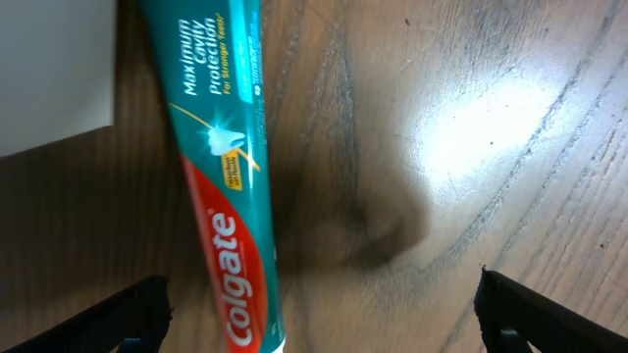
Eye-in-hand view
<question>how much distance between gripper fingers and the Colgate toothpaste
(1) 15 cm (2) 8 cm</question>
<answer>(2)</answer>
